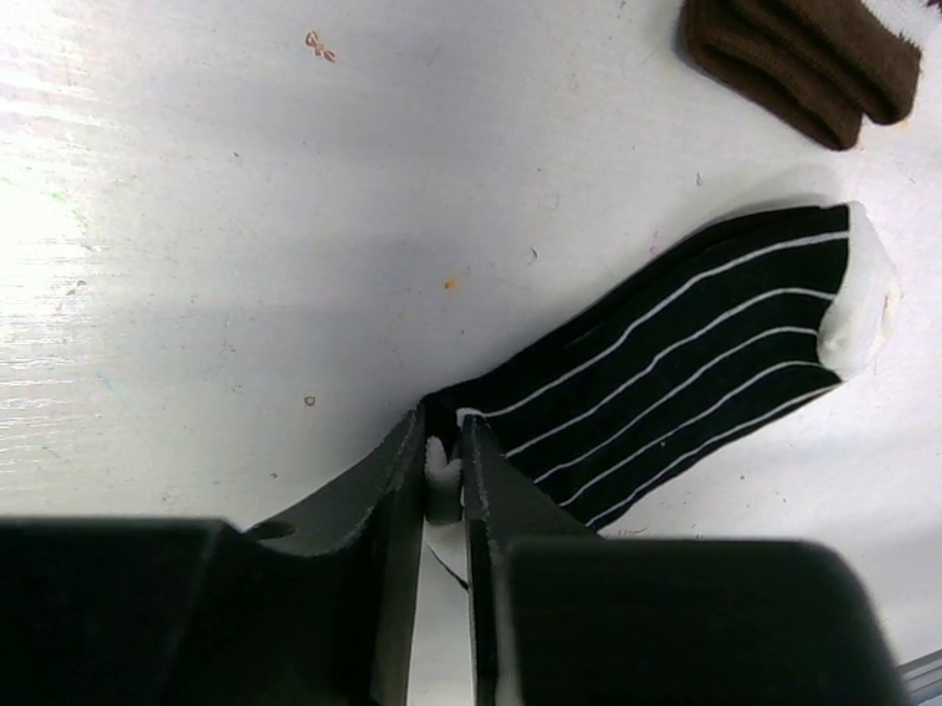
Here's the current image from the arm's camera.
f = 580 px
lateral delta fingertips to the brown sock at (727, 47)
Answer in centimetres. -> 6.1 centimeters to the right
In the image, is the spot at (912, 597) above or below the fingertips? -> below
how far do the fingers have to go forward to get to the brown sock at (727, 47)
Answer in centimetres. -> ~4.8 centimeters
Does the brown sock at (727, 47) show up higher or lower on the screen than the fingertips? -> higher
